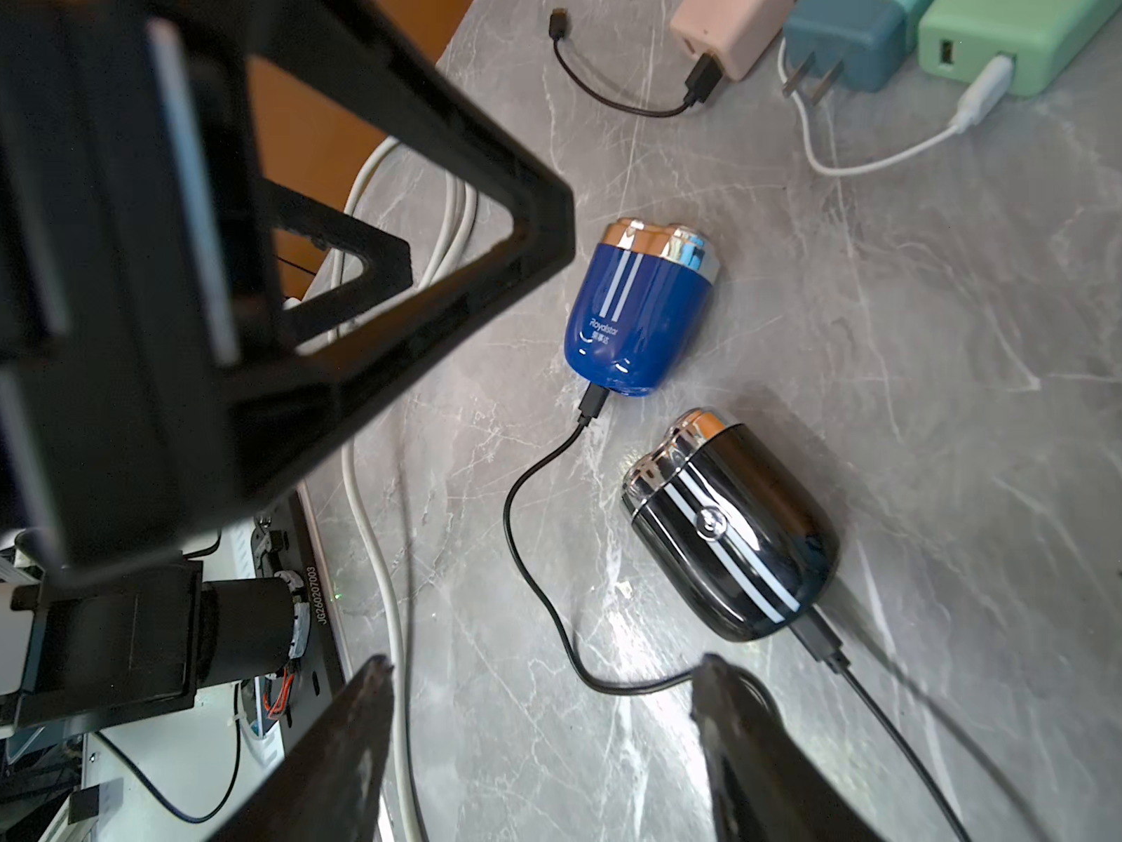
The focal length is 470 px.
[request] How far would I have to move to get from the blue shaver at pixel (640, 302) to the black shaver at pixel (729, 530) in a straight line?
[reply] Measured in 3D, the distance from the blue shaver at pixel (640, 302) to the black shaver at pixel (729, 530) is 0.090 meters.
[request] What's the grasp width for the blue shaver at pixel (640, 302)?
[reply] Side to side, the width of the blue shaver at pixel (640, 302) is about 0.052 meters.
